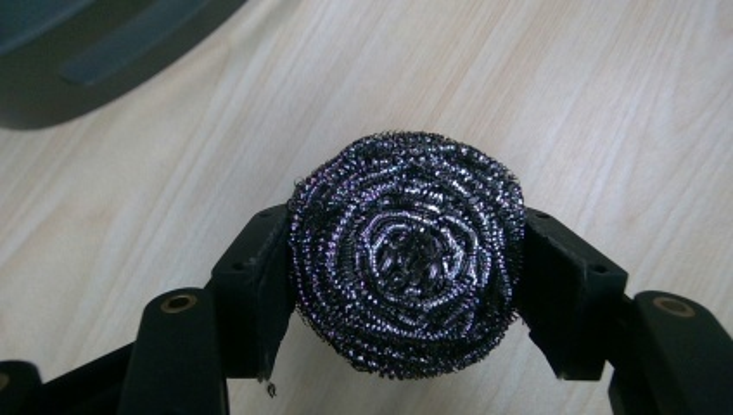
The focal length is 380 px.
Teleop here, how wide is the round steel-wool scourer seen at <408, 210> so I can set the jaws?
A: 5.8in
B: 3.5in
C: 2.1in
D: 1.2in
C
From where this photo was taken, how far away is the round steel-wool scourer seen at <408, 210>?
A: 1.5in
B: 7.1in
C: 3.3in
C
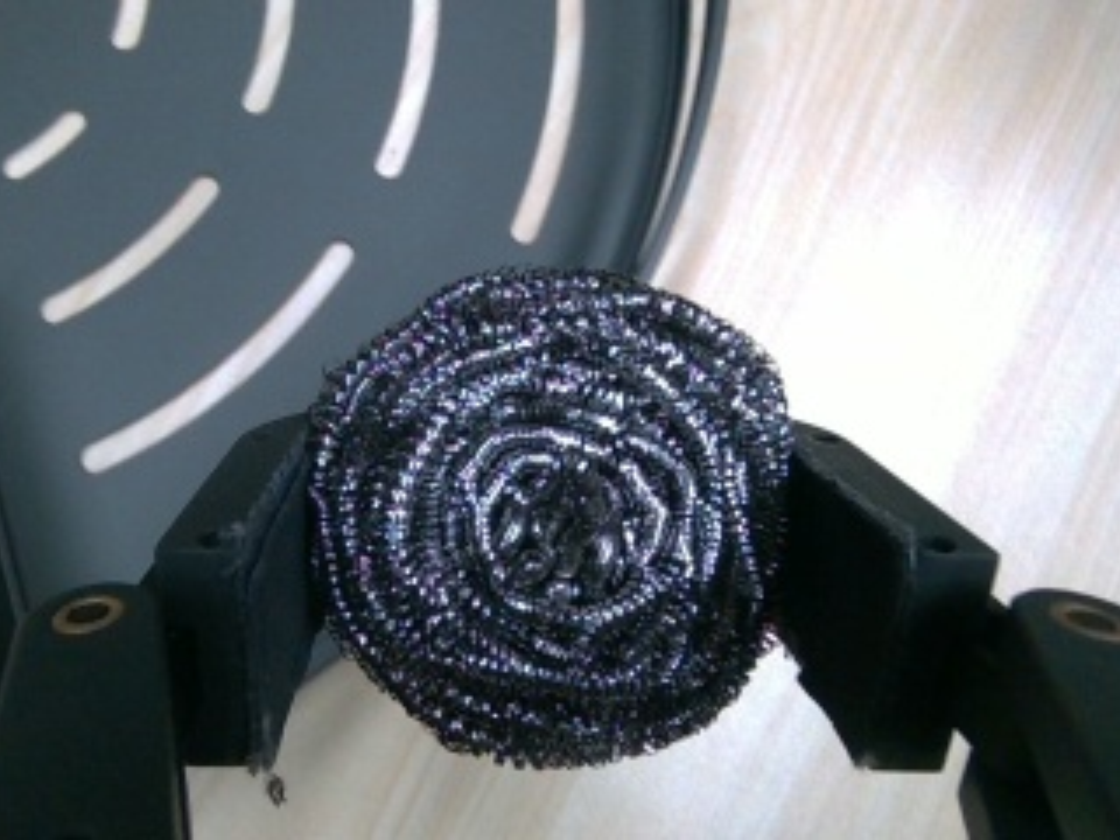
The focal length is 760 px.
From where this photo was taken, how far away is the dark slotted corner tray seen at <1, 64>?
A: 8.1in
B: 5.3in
A
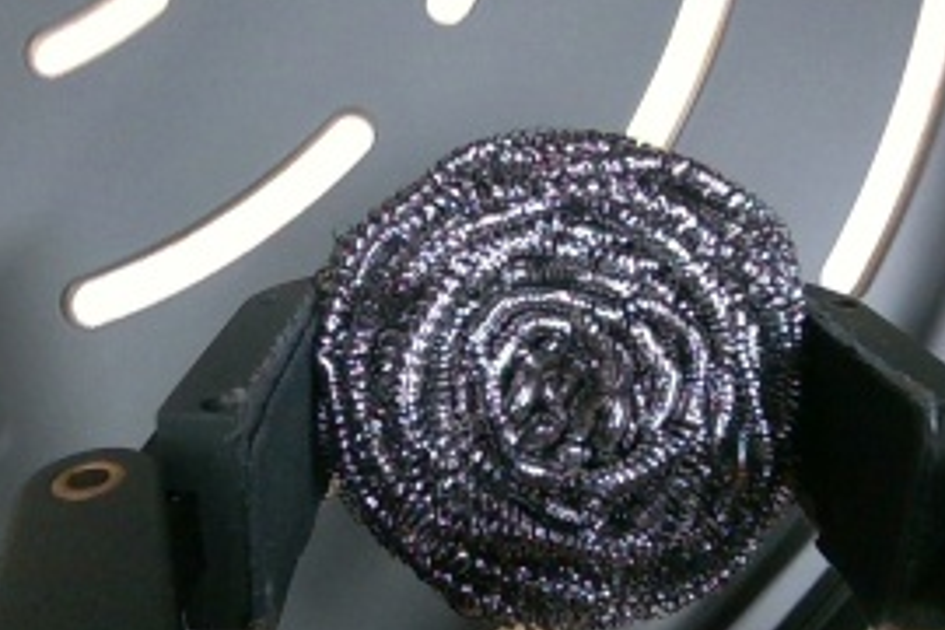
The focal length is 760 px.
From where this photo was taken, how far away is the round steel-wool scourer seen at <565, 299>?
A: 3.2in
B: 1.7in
A
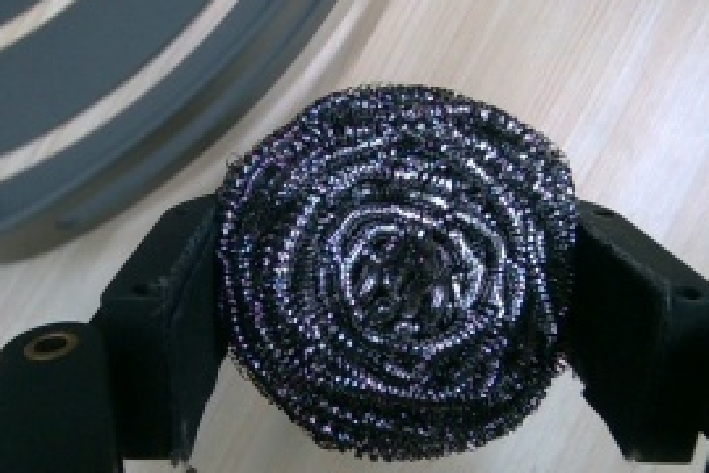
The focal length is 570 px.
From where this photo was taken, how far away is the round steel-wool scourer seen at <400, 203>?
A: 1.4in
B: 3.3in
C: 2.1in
B
